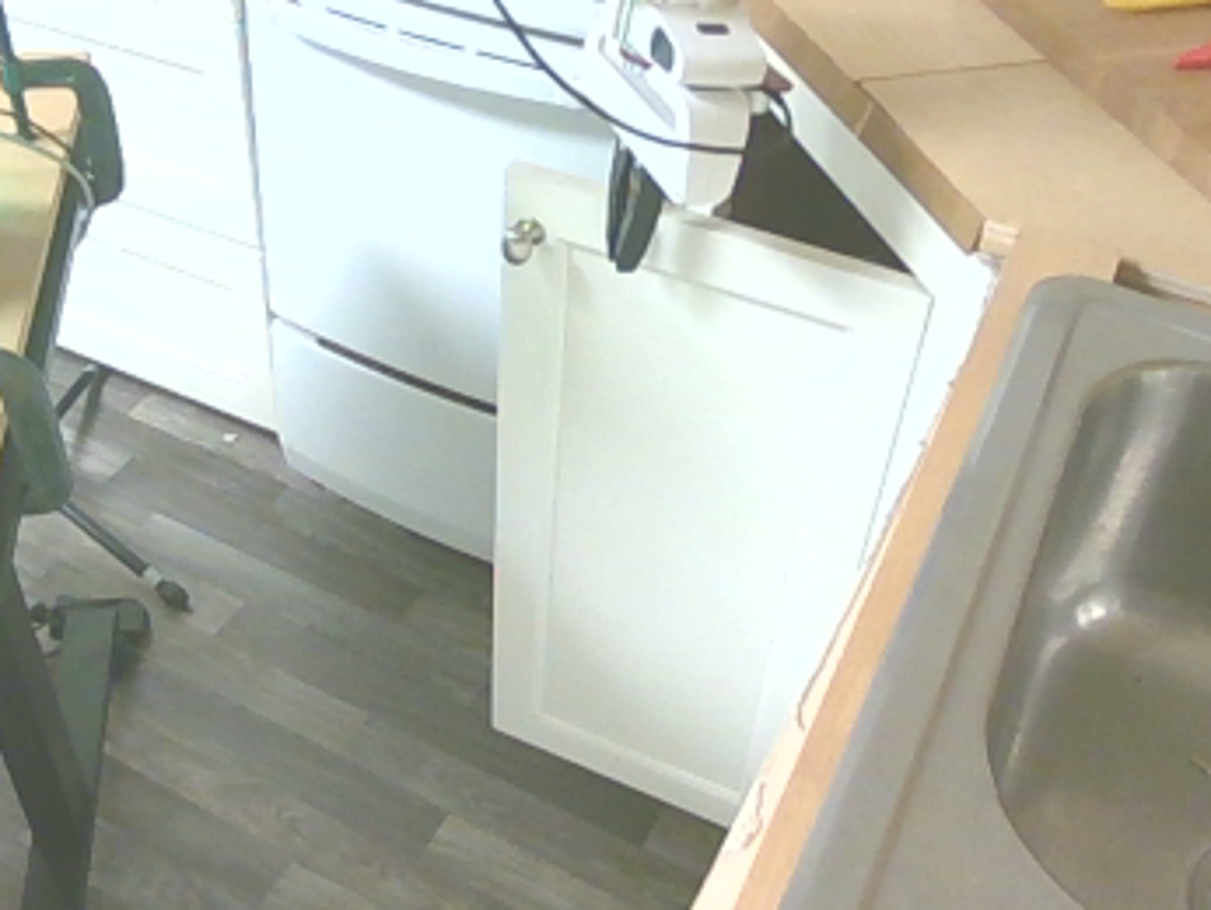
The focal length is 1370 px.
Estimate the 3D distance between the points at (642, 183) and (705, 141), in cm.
10.2
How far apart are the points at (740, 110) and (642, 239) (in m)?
0.159
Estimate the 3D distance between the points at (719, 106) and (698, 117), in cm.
1.6
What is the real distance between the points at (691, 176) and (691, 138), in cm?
2.6
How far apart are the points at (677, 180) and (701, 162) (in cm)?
2.1
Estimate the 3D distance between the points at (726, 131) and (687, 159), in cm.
3.0
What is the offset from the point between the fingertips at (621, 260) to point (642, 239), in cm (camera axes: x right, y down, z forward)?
1.4, -1.4, -2.0
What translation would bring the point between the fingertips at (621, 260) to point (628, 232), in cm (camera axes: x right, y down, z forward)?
0.3, -1.9, -2.8
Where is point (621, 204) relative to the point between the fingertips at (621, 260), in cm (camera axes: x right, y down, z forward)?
-0.2, -3.9, -2.8
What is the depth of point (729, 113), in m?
0.865
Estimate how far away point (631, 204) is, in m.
0.972
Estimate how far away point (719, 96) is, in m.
0.865
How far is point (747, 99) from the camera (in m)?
0.871
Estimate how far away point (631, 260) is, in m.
1.010
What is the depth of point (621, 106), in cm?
96.5
